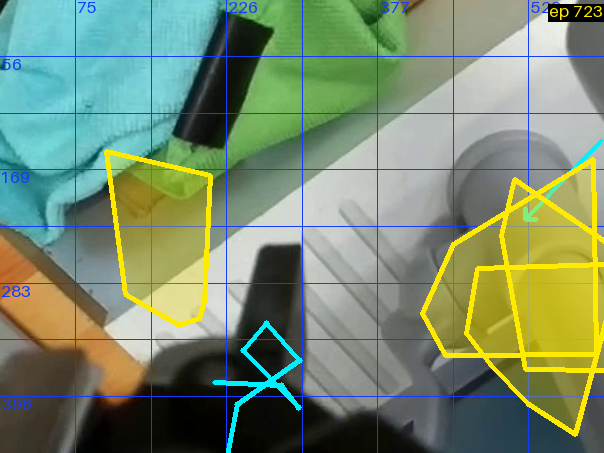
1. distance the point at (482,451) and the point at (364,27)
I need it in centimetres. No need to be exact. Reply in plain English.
Going straight from the point at (482,451) to the point at (364,27) covers 15 centimetres.
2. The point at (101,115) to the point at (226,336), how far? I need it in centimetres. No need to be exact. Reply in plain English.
The segment joining the point at (101,115) and the point at (226,336) has a length of 10 centimetres.
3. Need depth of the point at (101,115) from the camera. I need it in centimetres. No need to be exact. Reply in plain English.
The estimated depth of the point at (101,115) from the camera is 35 centimetres.
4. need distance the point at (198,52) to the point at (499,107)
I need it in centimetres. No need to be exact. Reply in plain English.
Going straight from the point at (198,52) to the point at (499,107) covers 11 centimetres.
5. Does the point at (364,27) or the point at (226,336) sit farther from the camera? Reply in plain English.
Between the point at (364,27) and the point at (226,336), the object deeper in the scene is the point at (226,336).
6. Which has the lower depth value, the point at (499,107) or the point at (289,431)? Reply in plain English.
When the point at (499,107) and the point at (289,431) are compared by distance to the camera, the closer is the point at (289,431).
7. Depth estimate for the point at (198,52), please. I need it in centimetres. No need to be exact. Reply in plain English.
The depth at the point at (198,52) is 34 centimetres.
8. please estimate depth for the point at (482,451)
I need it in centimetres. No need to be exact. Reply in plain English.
The point at (482,451) sits 30 centimetres from the camera.
